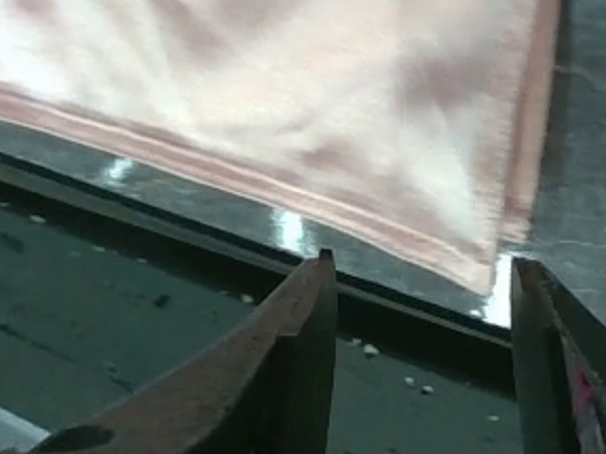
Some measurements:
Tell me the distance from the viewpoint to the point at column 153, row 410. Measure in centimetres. 8.7 centimetres
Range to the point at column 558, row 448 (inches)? 3.6 inches
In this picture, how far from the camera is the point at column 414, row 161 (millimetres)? 190 millimetres
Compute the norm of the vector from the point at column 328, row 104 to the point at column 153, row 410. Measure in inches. 4.8 inches
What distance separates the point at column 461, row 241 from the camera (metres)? 0.194 metres
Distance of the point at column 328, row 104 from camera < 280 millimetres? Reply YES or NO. YES
